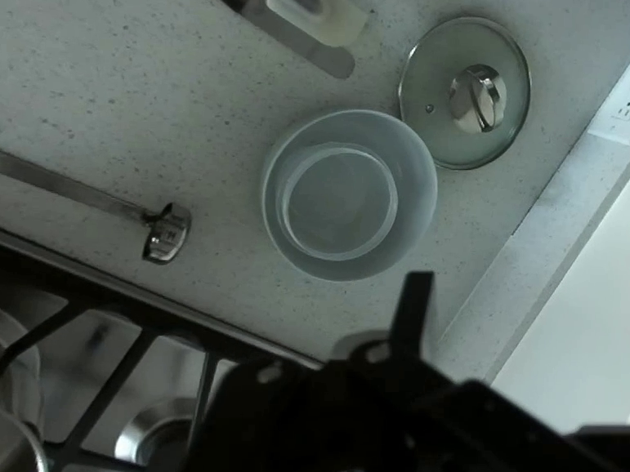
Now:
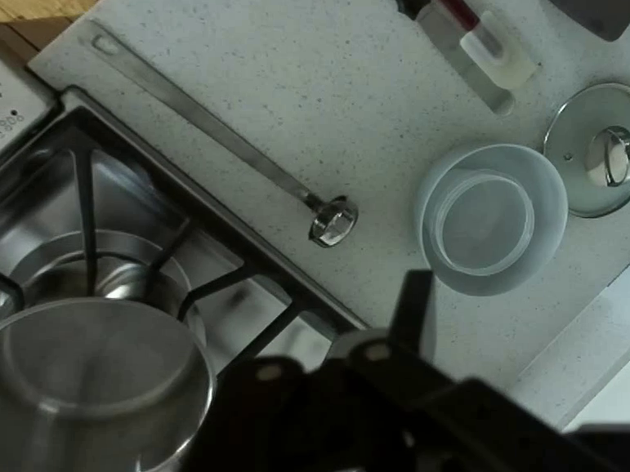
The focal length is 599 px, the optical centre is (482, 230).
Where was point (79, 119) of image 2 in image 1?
out of view
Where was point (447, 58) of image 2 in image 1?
[256, 24]
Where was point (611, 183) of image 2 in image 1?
[486, 128]
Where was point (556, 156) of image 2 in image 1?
[416, 110]
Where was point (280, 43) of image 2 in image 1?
[40, 44]
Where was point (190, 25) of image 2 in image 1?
out of view
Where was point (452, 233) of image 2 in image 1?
[313, 218]
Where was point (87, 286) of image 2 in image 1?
out of view
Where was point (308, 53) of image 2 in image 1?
[80, 50]
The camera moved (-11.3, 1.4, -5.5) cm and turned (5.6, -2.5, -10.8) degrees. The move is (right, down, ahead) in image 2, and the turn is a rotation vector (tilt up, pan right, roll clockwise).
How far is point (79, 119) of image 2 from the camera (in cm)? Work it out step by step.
Same point in image 1: out of view, so can't triangulate
Depth ≈ 49.9 cm
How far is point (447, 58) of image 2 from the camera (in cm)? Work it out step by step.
Same point in image 1: (256, 24)
Lens distortion: small
With the camera's turn undone = (256, 24) rotated by (-5.6, 2.5, 10.8) degrees = (327, 55)
Disparity in x = 327 − 447 = -120 px
Pixels from centre = 327 − 482 = -155 px
Depth = (focal length × move right − pixels from centre × move ahead) / disparity = (599 × (-11.3) − (-155) × (-5.5)) / (-120) = (-6768.7 − 852.5) / (-120) = -7621.2 / (-120) = 63.5 cm
